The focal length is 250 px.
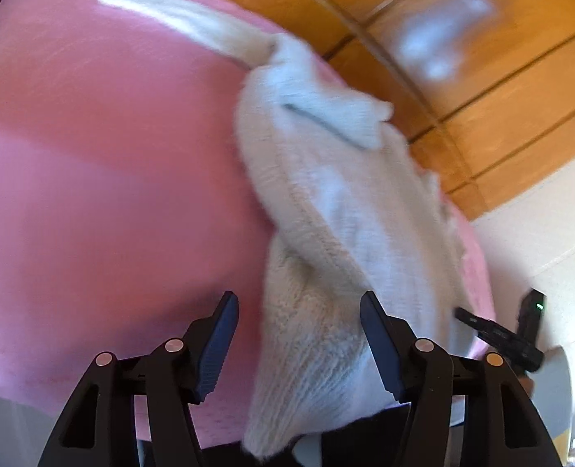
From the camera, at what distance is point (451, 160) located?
762mm

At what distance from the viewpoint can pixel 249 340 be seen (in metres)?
0.131

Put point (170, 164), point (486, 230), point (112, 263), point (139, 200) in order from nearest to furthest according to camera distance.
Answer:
point (112, 263)
point (139, 200)
point (170, 164)
point (486, 230)

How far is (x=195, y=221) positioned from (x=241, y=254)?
1.36 inches

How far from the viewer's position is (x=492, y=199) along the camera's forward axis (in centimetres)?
95.8

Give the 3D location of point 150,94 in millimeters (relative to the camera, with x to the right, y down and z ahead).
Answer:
(-108, -107, 153)

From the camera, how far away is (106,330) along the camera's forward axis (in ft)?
0.280

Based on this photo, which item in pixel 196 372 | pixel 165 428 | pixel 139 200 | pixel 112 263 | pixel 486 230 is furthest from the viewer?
pixel 486 230

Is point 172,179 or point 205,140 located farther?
point 205,140

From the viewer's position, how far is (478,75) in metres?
0.452

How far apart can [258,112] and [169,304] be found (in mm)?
154

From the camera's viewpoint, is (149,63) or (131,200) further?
(149,63)

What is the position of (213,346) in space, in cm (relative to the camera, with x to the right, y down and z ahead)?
(-2.7, 4.0, 8.1)

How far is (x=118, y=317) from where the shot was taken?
0.301ft

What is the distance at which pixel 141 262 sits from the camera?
0.110m

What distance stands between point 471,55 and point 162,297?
798 mm

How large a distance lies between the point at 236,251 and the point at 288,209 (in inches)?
1.59

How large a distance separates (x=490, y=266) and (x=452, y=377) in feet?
4.321

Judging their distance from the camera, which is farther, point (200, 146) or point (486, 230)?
point (486, 230)

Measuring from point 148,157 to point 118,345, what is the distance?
0.357 ft

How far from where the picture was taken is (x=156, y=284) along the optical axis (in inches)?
4.37

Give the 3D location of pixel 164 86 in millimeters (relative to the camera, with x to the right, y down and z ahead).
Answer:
(-104, -121, 166)

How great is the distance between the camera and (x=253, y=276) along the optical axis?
0.151 meters
